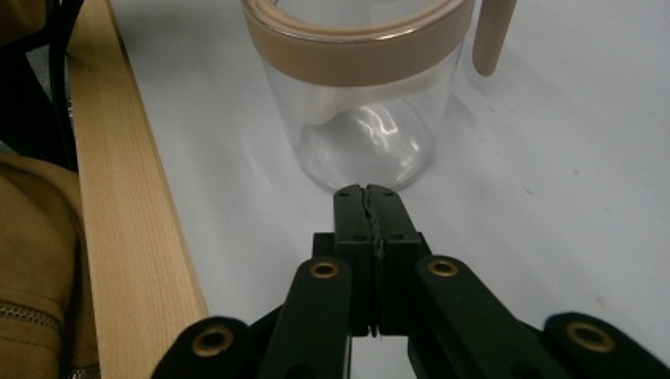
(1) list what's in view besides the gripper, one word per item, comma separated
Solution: jar, table, fabric, zipper
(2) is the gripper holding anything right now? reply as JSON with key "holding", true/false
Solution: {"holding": false}
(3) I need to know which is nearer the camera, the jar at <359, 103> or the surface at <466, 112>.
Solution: the jar at <359, 103>
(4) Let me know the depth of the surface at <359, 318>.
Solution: 7.7 cm
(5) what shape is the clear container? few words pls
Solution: round, roughly cylindrical
